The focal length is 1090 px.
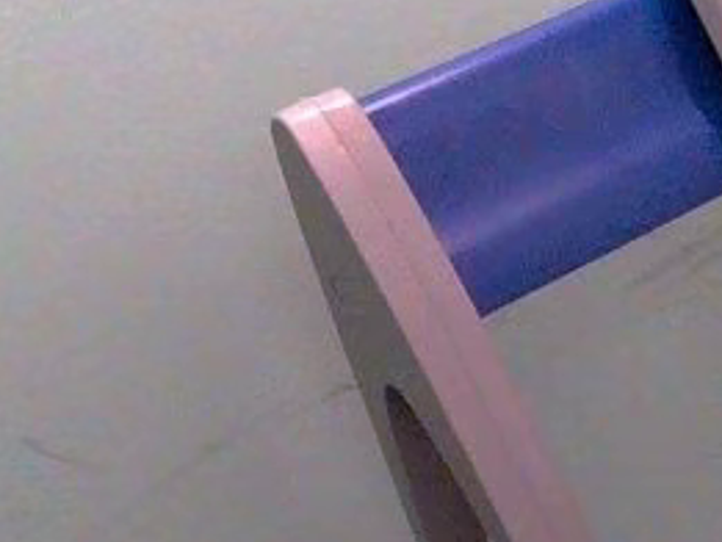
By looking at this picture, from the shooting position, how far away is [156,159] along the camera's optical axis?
390mm

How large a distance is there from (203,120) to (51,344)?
0.309 feet

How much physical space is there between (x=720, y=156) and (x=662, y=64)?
0.099 feet

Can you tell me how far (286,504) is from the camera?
0.41 m

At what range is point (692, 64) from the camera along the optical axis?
0.31 m

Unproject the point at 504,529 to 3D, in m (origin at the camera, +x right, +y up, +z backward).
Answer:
(0.037, -0.066, -0.271)

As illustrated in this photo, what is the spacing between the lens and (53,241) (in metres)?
0.38

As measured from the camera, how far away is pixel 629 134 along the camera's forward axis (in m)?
0.30

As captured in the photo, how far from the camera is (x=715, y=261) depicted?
0.45 metres

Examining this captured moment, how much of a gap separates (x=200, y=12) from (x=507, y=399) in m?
0.19

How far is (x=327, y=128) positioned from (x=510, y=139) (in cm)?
5.0

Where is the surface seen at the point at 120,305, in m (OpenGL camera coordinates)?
(-0.083, -0.013, -0.388)

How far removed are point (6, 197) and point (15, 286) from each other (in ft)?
0.10

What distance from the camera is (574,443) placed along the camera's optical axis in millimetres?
432

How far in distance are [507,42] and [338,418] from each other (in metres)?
0.17

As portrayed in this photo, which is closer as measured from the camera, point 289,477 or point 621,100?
point 621,100

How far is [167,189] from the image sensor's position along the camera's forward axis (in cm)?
39.1

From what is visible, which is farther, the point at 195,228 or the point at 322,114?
the point at 195,228

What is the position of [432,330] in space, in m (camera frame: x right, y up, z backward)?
(0.019, -0.015, -0.277)

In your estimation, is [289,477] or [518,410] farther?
[289,477]

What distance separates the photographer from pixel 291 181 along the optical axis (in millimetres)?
307
